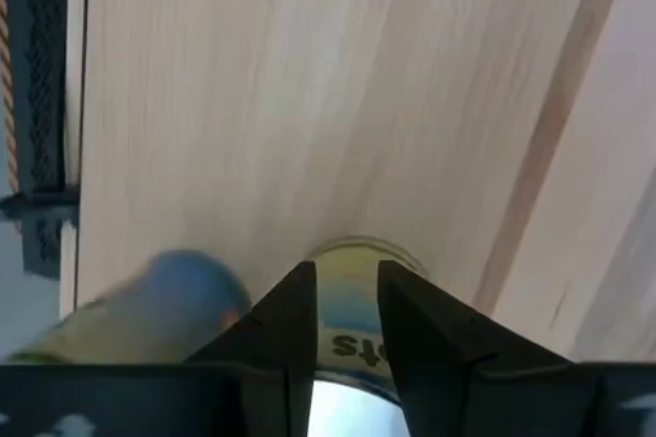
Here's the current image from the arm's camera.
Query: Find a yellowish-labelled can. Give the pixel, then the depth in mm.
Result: (350, 258), 183 millimetres
